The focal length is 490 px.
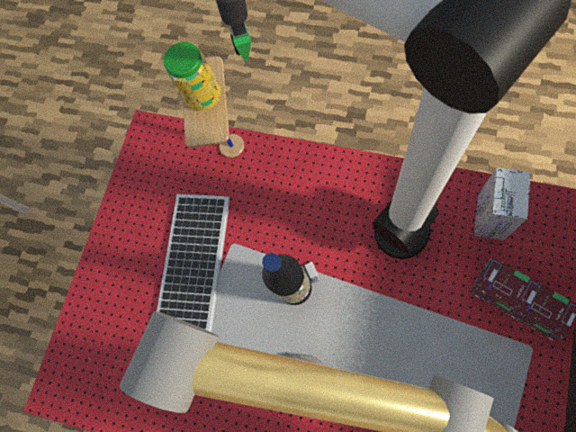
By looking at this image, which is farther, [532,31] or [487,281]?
[487,281]

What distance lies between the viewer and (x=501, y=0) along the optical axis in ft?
1.212

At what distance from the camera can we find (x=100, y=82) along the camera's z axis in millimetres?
2126

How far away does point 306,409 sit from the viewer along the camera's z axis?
567 mm

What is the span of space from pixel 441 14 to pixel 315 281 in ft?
2.575

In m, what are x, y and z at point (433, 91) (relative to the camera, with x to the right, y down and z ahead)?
(0.134, -0.115, 0.448)

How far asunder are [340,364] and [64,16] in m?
2.033

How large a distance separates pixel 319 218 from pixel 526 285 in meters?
0.466

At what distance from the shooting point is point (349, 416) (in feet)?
1.880

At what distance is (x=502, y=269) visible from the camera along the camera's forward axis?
3.246 feet

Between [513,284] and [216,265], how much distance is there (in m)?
0.642

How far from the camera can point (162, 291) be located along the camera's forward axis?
114.3cm

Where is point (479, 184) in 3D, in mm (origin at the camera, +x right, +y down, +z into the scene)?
(442, -71, 1118)

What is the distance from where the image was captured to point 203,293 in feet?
3.686

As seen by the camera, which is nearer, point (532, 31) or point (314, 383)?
point (532, 31)

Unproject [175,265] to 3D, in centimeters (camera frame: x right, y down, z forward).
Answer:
(-25.7, 11.3, 115.3)

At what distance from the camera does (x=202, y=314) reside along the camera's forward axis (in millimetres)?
1110

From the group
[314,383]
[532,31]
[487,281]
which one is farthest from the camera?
[487,281]

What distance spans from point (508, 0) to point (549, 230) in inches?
32.79

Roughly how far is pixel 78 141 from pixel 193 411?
1.381m

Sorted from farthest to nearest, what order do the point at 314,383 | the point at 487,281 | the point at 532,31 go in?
1. the point at 487,281
2. the point at 314,383
3. the point at 532,31

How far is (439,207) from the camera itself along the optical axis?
1117 millimetres
